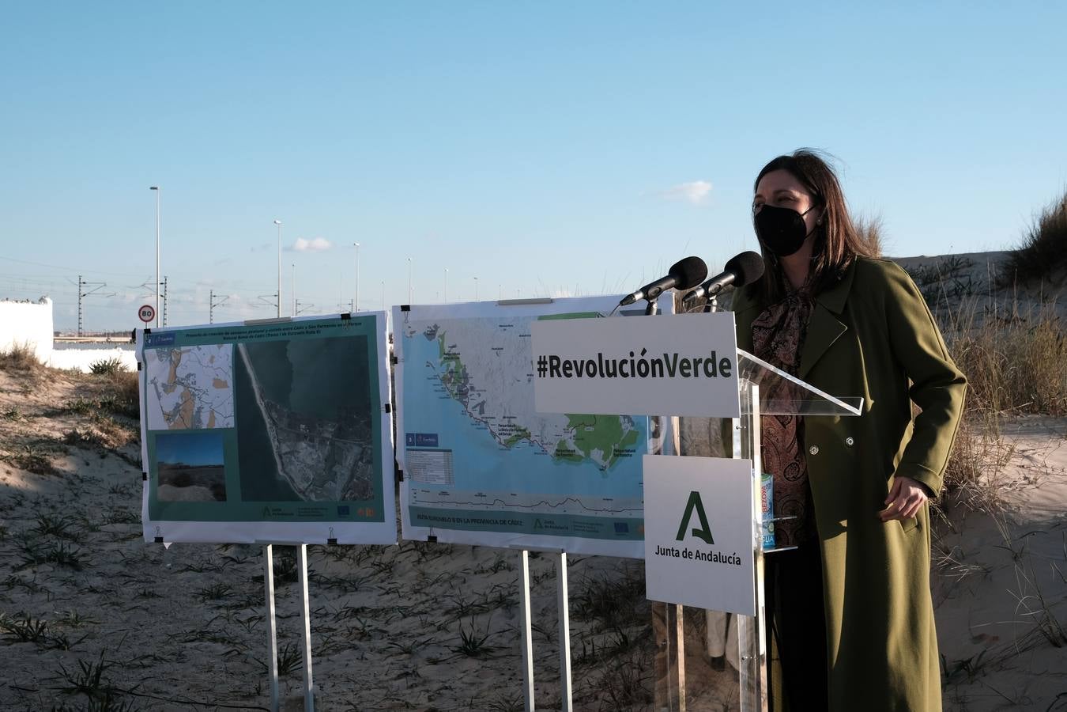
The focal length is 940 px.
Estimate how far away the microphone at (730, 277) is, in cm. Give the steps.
Opposite edges: (682, 299), (762, 259)
Real span across the view ≈ 25.6 cm
Span in the image = √((762 - 682)² + (299 - 259)²) = 89 px
Depth = focal length × real span / span in the image = 940 × 25.6 / 89 = 270.4 cm
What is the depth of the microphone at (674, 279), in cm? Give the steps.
Opposite edges: (620, 305), (705, 263)
Real span across the view ≈ 25.7 cm
Span in the image = √((705 - 620)² + (305 - 263)²) = 95 px
Depth = focal length × real span / span in the image = 940 × 25.7 / 95 = 254.3 cm
